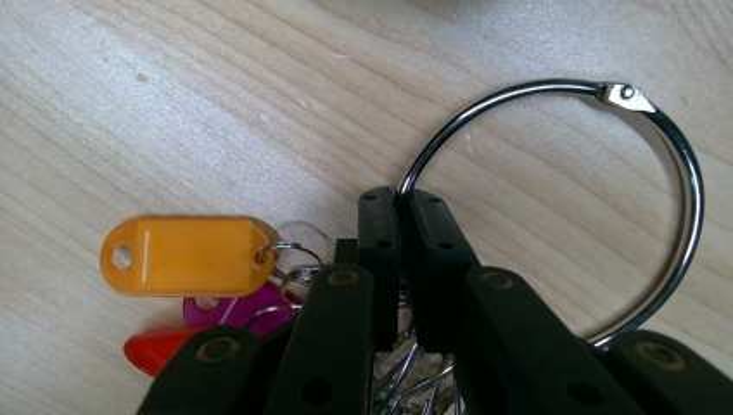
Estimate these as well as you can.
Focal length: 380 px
Along the camera's viewing axis, the spot at 512,63 is 95 mm out.
The depth of the spot at 602,282 is 114 mm.
Measured from the camera, the spot at 585,63 is 96 mm away.
The real-world distance between the spot at 398,391 and the spot at 562,140 is approximately 83 mm.
